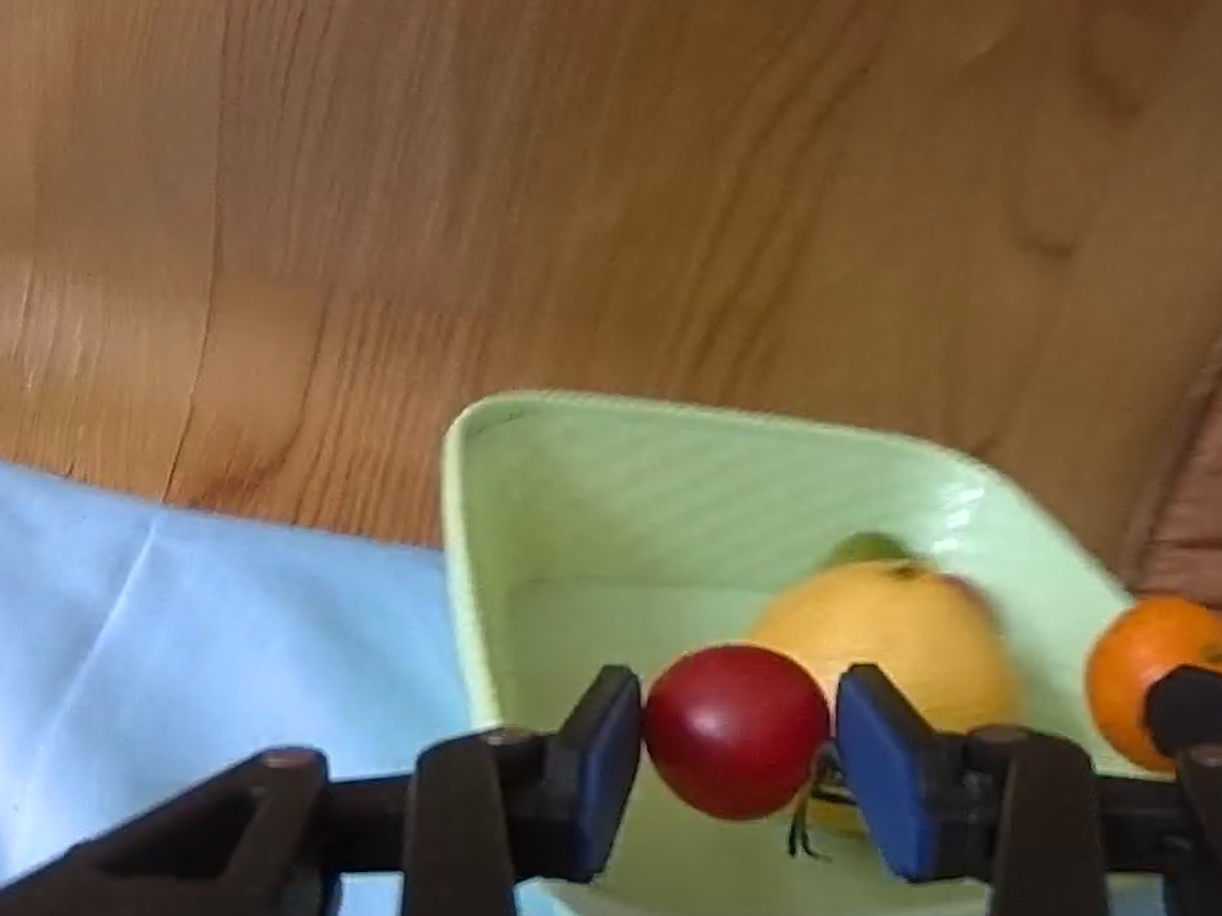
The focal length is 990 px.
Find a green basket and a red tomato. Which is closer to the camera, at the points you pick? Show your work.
Green basket: pixel (692, 462), depth ≈ 27.3 cm
Red tomato: pixel (735, 730), depth ≈ 13.9 cm
Comparison: 13.9 < 27.3
Closer: red tomato
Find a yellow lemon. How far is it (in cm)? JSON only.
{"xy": [905, 627], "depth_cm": 20.2}
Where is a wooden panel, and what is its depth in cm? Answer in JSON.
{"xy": [595, 7], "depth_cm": 23.6}
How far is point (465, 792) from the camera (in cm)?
9.0
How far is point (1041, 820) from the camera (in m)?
0.09
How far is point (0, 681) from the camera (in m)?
0.17
